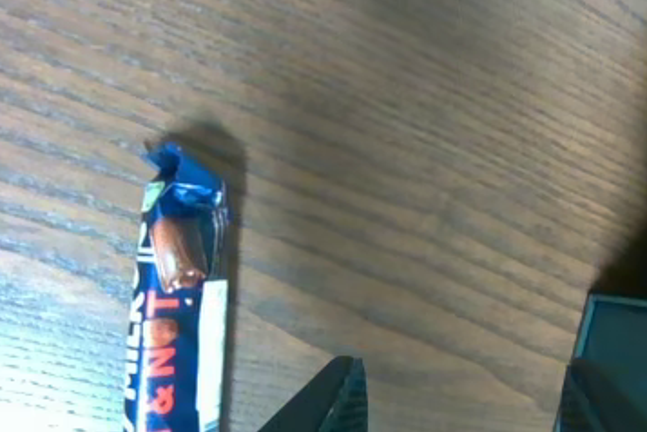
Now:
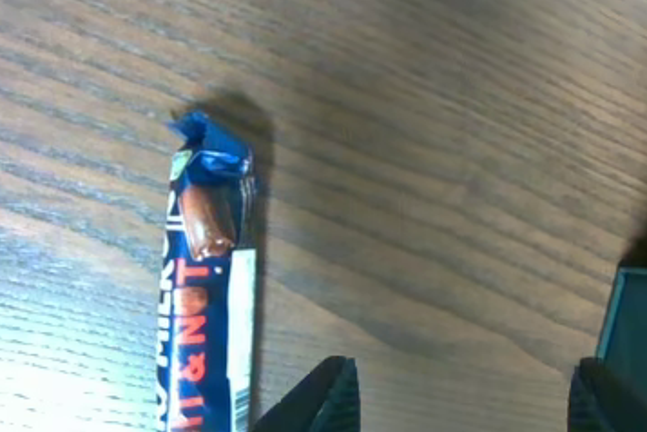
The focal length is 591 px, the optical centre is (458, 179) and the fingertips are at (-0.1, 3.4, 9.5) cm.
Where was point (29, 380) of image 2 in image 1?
out of view
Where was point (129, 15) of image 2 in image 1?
[104, 46]
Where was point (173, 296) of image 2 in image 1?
[142, 328]
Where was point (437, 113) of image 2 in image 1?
[410, 144]
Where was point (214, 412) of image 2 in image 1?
out of view
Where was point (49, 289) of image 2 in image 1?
[15, 321]
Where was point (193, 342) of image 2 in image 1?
[161, 374]
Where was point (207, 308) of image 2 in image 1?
[177, 339]
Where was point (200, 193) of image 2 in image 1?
[172, 225]
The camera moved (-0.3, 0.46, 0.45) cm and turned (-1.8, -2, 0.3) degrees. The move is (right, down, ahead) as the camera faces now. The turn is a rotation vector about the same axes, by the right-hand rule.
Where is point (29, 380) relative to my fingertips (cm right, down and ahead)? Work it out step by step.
In image 1: out of view, so can't triangulate
Depth by eye ≈ 18.6 cm
Right of the camera ≈ -13.7 cm
Down from the camera ≈ 6.4 cm
From the fingertips = (right, down, depth) - fingertips = (-13.7, 6.4, 18.6) - (-0.1, 3.4, 9.5) = (-13.6, 3.0, 9.1) cm
Between the fingers? no
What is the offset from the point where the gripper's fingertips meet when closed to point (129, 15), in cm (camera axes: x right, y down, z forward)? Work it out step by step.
In image 1: (104, 46)
Lens distortion: small
Corrected for the turn = (104, 46) rotated by (1.8, 2, -0.3) degrees = (128, 31)
Disparity in y = 31 - 15 = 16 px
Pixels from centre = 31 - 179 = -148 px
Depth = (focal length * move down - pixels from centre * move ahead) / disparity = (591 * 0.46 - (-148) * 0.45) / 16 = (271.86 - (-66.6)) / 16 = 338.46 / 16 = 21.2 cm
Right of the camera = (x - centre x) * depth / focal length = (129 - 458) * 21.2 / 591 = -11.8 cm
Down from the camera = (y - centre y) * depth / focal length = (15 - 179) * 21.2 / 591 = -5.9 cm
From the fingertips = (right, down, depth) - fingertips = (-11.8, -5.9, 21.2) - (-0.1, 3.4, 9.5) = (-11.7, -9.3, 11.7) cm
Between the fingers? no
